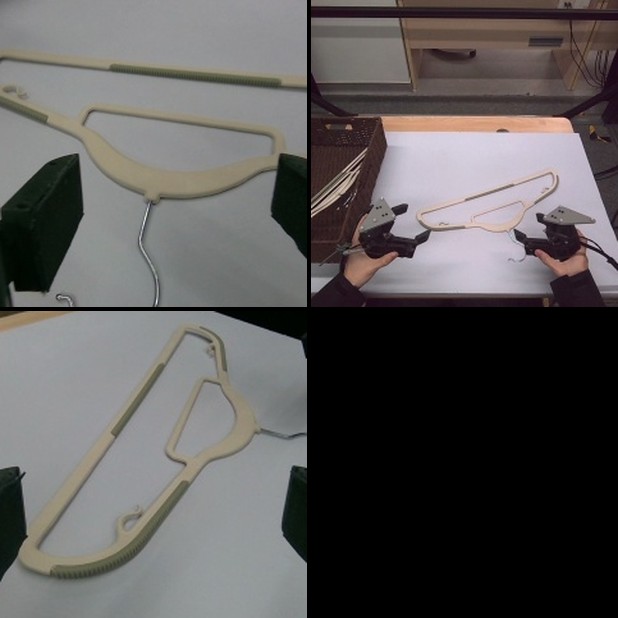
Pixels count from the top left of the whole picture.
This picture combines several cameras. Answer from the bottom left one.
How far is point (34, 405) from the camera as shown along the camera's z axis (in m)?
0.29

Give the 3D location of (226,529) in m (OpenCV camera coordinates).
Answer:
(0.050, 0.045, 0.220)

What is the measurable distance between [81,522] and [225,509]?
4.15 inches

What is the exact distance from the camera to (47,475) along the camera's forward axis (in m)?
0.23

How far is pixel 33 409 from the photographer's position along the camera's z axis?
0.937 feet

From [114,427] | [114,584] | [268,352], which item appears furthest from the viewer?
[268,352]

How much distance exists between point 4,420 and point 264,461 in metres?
0.24

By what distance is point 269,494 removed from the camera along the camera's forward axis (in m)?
0.25

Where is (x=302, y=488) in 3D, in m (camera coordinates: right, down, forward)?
(0.042, 0.007, 0.091)

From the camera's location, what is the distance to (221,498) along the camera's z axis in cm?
24.0

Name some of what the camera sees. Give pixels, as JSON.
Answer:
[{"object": "hanger", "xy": [105, 556]}]

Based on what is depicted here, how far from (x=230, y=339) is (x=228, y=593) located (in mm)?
386

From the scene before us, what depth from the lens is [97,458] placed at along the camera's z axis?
0.25 m

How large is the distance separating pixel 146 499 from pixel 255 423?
0.15 meters

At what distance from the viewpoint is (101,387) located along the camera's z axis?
0.33 metres

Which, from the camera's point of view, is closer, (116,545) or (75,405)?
(116,545)

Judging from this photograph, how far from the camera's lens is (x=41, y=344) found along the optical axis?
0.38 m

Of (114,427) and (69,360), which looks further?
(69,360)
